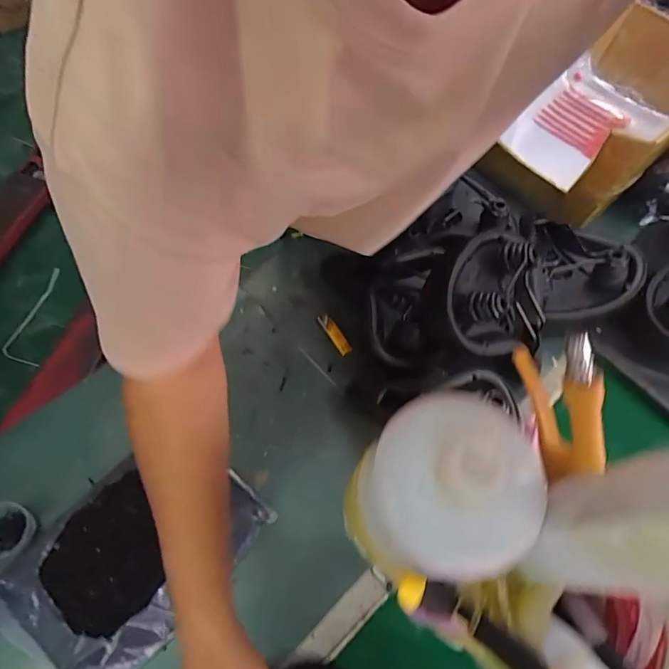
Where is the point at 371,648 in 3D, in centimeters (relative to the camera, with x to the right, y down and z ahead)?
(5.6, 48.2, 68.5)

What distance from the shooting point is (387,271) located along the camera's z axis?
76.9 cm

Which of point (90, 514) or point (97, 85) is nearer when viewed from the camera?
point (97, 85)

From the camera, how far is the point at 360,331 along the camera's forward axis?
74.7 cm

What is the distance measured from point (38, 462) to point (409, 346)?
1.839ft

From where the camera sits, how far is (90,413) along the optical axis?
0.672 meters

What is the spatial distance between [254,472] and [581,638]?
473mm

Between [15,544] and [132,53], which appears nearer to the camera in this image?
[132,53]

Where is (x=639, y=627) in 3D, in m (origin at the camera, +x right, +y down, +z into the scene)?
(0.192, 0.185, 0.281)

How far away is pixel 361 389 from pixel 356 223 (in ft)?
1.336

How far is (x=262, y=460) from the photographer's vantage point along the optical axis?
66.5cm

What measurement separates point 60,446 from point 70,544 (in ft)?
0.465

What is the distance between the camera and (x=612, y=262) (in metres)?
0.718

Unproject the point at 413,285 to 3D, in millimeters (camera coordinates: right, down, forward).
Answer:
(135, -84, 759)

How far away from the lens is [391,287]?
2.513 ft

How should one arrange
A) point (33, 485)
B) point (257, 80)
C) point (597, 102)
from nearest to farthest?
point (257, 80) → point (33, 485) → point (597, 102)

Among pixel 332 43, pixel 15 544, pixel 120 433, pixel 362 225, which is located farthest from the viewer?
pixel 120 433

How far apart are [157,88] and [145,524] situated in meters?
0.607

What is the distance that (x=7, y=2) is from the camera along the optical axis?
1.844 meters

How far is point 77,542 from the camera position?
57.9 centimetres

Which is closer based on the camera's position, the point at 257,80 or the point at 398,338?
the point at 257,80

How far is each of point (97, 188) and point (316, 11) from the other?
12.9 cm

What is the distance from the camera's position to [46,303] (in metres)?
1.520
